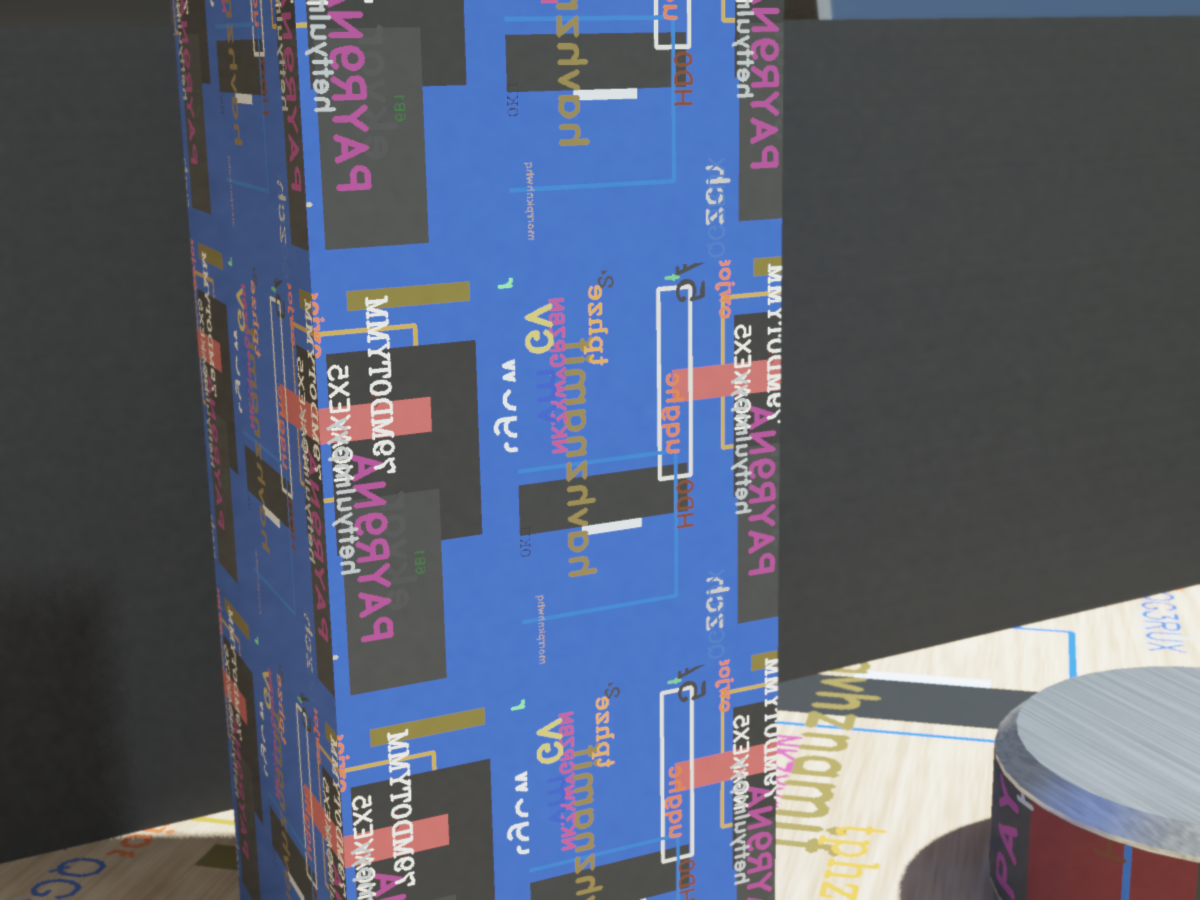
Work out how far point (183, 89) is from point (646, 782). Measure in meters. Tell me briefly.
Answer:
The direct distance between point (183, 89) and point (646, 782) works out to 0.141 m.
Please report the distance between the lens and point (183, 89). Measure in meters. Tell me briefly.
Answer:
The distance from the camera to point (183, 89) is 0.286 m.
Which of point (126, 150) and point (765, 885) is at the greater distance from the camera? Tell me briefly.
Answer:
Of point (126, 150) and point (765, 885), the more remote from the camera is point (126, 150).
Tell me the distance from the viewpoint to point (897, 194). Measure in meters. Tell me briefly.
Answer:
Point (897, 194) appears at a camera distance of 0.426 m.
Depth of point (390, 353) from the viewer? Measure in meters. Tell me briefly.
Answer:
The estimated depth of point (390, 353) from the camera is 0.234 m.
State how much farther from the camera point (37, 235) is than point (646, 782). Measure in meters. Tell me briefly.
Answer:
Compared with point (646, 782), point (37, 235) is farther from the lens by 0.059 m.
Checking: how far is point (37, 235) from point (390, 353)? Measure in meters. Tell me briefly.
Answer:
Measured in 3D, the distance from point (37, 235) to point (390, 353) is 0.127 m.
